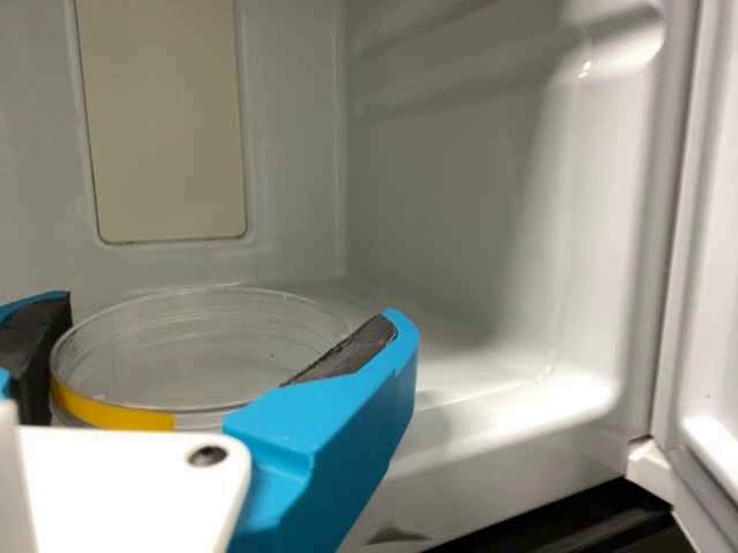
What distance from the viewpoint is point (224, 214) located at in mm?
407

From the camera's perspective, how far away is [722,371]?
0.180 m

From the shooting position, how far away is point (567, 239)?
23.3cm

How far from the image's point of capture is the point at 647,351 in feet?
0.687

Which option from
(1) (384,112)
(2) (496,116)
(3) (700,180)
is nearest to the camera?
(3) (700,180)

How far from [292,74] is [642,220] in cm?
29.8

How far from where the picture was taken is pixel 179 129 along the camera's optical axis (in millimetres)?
377

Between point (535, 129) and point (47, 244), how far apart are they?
1.041ft

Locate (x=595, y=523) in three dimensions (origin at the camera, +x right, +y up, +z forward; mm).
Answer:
(92, -101, 212)

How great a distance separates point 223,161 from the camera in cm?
39.8

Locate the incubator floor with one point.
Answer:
(451, 366)

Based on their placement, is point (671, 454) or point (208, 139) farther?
point (208, 139)

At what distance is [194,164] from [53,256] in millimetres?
114

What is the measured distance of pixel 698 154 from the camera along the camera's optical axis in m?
0.182

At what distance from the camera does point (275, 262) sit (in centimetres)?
43.3

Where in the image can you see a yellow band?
[117, 411]

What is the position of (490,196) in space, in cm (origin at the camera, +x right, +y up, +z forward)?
(6.6, 4.3, 28.1)

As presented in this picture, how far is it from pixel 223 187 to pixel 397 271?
14.9cm

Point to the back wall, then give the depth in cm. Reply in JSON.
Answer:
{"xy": [288, 173], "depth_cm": 42.3}

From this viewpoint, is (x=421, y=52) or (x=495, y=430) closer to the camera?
(x=495, y=430)
